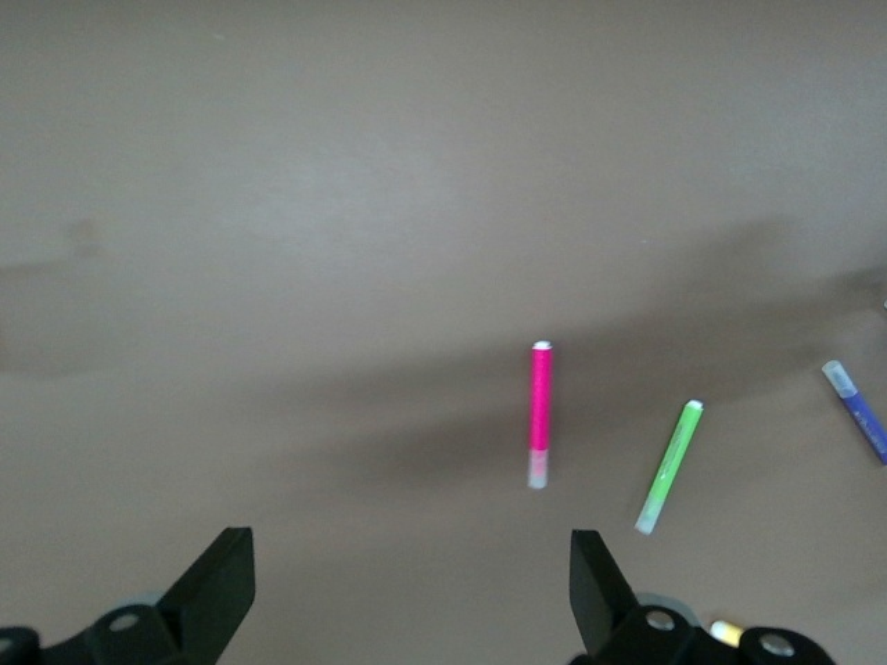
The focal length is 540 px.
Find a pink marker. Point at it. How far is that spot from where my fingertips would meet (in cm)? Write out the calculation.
Where the fingertips would meet: pixel (414, 541), depth ≈ 16.4 cm
Pink marker: pixel (541, 394), depth ≈ 47.7 cm
Ahead = object depth − fingertip depth = 47.7 − 16.4 = 31.3 cm
Right of the fingertips ≈ 9.3 cm
Down from the fingertips ≈ -1.3 cm
Straight-line distance = √(ahead² + right² + down²) = √(31.3² + 9.3² + (-1.3)²) = 32.7 cm
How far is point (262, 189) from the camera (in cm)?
43.2
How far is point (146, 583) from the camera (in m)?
0.460
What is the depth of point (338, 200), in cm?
44.0
